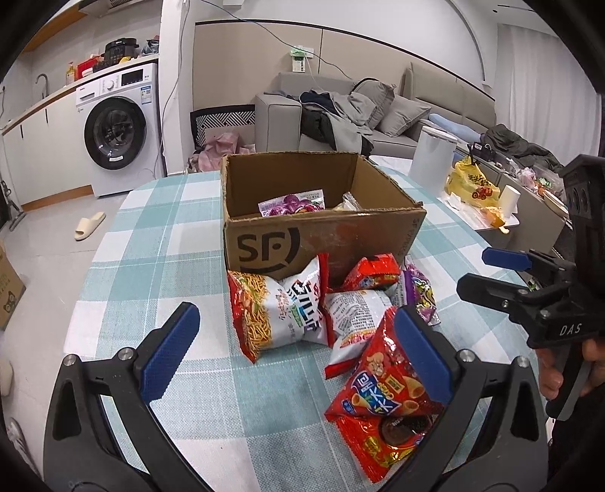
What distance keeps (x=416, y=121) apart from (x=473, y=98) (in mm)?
1785

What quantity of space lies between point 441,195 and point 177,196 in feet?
2.96

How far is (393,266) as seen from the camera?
0.730 ft

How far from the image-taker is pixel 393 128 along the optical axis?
1659 millimetres

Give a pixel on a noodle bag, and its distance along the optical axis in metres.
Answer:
(280, 314), 0.186 metres

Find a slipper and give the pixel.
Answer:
(89, 225)

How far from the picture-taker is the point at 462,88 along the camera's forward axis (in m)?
2.01

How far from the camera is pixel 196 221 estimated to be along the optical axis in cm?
36.6

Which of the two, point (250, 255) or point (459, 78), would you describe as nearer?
point (250, 255)

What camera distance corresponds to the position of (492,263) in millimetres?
175

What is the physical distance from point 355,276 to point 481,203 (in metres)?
0.88

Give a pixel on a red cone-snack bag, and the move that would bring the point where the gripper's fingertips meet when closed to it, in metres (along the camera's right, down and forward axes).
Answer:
(382, 382), offset (0.059, 0.063, -0.003)

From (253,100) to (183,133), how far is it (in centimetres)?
75.4

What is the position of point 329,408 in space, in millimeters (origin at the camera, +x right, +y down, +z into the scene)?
(27, 143, 154)

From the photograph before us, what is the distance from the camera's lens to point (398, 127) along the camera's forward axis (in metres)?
1.65

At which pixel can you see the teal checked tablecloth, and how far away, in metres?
[151,246], 0.308 metres

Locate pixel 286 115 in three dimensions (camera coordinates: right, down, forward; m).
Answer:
(-0.052, -0.677, 1.165)

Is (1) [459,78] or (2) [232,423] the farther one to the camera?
(1) [459,78]

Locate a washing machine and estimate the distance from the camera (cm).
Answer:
(119,129), 112.7 cm

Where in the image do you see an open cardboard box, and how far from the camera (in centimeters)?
(325, 235), 21.3 centimeters

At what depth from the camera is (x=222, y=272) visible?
286 mm

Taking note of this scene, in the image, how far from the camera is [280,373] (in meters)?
0.19
